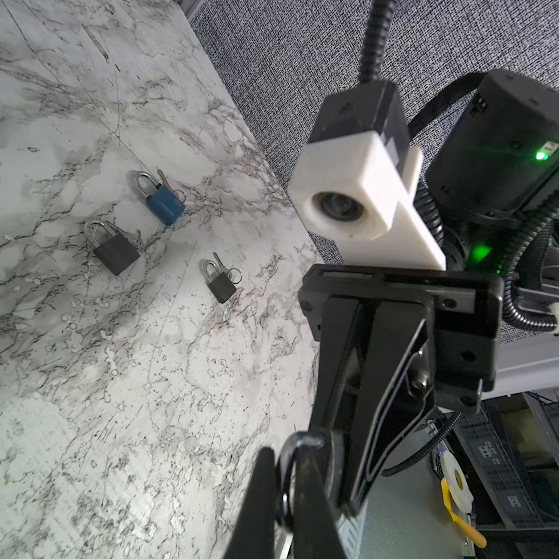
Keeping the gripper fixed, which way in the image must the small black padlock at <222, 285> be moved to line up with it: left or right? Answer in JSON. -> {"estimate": "right"}
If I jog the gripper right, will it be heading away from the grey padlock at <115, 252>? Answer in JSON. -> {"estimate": true}
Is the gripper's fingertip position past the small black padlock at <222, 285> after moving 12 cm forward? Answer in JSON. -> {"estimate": false}
